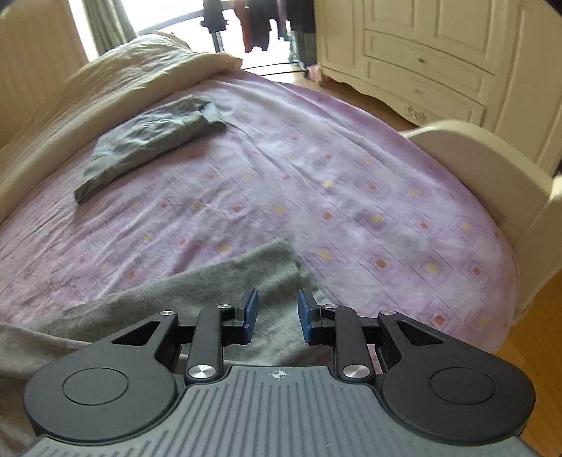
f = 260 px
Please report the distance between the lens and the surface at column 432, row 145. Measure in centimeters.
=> About 33.0 cm.
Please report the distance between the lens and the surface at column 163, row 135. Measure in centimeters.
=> About 43.9 cm.
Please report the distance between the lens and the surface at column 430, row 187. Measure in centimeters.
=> About 31.5 cm.
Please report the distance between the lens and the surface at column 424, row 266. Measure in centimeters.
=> About 24.9 cm.
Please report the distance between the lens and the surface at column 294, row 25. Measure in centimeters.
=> About 167.6 cm.
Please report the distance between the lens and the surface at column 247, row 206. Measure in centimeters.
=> About 33.7 cm.
